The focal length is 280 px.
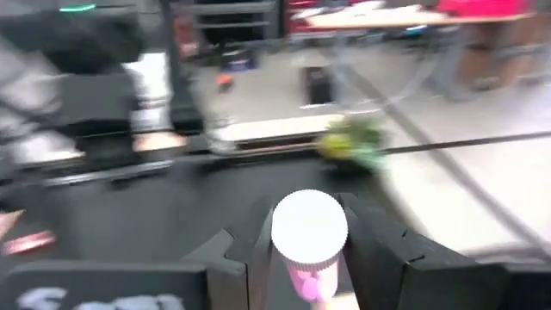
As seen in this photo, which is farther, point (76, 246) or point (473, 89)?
point (473, 89)

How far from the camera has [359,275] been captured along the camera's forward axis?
82 millimetres

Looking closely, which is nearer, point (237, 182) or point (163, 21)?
point (163, 21)

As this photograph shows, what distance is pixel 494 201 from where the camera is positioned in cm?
167.3

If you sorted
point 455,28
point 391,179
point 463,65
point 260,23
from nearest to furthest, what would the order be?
point 391,179, point 455,28, point 463,65, point 260,23

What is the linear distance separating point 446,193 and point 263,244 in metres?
1.991

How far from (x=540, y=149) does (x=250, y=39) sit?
3538 millimetres

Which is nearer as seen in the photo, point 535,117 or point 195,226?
point 195,226

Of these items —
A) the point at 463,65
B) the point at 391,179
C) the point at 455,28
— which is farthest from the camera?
the point at 463,65

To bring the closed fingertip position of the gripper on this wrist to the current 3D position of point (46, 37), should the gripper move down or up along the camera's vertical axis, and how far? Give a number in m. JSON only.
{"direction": "up", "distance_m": 0.103}

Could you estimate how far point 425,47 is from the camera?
12.756 feet

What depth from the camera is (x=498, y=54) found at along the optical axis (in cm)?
271.8

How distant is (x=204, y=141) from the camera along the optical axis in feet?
1.988

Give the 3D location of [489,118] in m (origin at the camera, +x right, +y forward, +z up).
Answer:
(1.908, 2.466, 0.344)

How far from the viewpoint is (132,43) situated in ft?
0.904

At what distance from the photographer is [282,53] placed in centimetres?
420.1

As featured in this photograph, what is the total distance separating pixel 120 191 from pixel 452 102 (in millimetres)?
3036

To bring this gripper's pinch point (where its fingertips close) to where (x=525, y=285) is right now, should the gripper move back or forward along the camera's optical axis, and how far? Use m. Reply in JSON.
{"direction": "back", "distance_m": 0.075}

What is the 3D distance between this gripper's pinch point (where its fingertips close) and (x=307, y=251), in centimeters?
2.0

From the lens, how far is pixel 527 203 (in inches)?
65.01

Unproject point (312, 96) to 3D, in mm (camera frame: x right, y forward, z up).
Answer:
(367, 2803, 611)

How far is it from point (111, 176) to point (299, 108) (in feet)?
7.527

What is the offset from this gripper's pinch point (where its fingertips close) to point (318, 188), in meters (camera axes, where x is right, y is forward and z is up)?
(0.075, 0.454, -0.045)

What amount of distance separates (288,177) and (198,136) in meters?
0.211

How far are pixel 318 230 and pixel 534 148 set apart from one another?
277.3 cm

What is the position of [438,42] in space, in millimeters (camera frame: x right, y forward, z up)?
(1915, 3254, 1348)

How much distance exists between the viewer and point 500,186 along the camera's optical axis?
5.815ft
